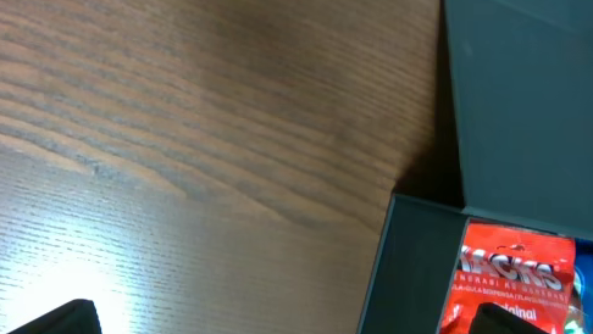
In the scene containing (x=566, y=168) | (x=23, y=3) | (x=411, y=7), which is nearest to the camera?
(x=23, y=3)

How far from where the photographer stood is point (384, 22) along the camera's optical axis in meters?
0.295

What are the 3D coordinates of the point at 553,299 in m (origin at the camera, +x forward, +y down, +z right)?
(0.266, 0.089, 0.172)

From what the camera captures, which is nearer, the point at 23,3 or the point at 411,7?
the point at 23,3

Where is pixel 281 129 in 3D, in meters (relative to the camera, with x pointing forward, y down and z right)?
(0.279, -0.026, -0.011)

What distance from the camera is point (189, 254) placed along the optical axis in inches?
10.55

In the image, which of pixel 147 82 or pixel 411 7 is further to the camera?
pixel 411 7

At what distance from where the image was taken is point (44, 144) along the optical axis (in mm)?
235

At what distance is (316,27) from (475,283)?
20.1 centimetres

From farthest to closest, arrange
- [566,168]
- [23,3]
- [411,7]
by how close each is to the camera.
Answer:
[411,7] > [566,168] > [23,3]

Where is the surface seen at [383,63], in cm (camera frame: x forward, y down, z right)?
(29.8, -7.6, 6.4)

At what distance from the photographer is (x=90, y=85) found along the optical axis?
24.0 centimetres

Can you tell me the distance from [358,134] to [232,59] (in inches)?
4.15

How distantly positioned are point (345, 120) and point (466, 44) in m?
0.099

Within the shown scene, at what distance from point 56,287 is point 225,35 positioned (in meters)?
0.196

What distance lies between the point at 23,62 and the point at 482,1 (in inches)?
12.67

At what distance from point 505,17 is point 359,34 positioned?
0.122 meters

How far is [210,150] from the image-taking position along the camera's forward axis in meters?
0.266

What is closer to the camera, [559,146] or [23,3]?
[23,3]

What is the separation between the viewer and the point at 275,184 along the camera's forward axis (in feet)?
0.924

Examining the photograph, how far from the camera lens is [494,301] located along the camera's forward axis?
0.832 ft

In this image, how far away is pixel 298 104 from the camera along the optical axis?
0.923ft

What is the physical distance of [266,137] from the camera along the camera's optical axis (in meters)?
0.277
